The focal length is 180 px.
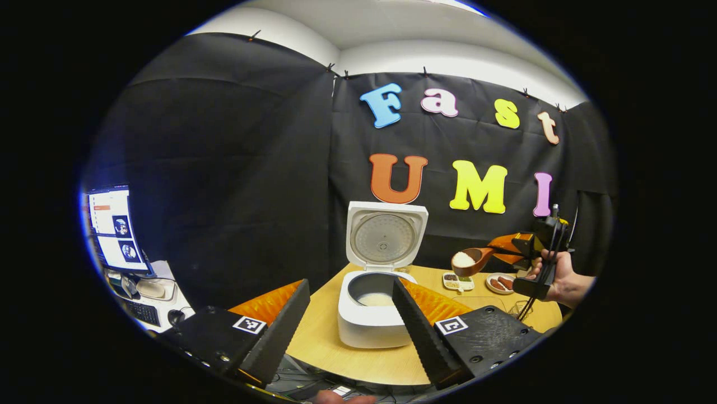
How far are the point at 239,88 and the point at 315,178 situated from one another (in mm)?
660

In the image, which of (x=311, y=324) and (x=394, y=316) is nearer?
(x=394, y=316)

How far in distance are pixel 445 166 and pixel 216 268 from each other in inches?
47.17

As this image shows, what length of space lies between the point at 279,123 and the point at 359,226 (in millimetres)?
661

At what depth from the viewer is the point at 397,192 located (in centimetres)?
90.6

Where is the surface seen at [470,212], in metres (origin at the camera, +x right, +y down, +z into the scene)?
(0.583, 0.057, 0.783)

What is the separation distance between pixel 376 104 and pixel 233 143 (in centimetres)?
81.1

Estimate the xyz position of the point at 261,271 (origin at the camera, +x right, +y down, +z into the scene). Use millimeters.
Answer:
(-453, 371, 698)

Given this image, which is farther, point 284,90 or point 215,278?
point 284,90

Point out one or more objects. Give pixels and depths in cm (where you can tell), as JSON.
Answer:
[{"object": "cooker", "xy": [372, 314], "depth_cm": 28.1}, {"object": "table", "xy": [358, 359]}]

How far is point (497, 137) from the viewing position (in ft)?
2.289

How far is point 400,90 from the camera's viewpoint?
2.794ft

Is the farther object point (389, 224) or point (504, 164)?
point (504, 164)

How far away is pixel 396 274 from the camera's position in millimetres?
500

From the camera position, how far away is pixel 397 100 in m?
0.871

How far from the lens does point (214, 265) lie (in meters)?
0.515

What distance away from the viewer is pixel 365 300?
1.540 feet

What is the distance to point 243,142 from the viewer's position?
0.589m
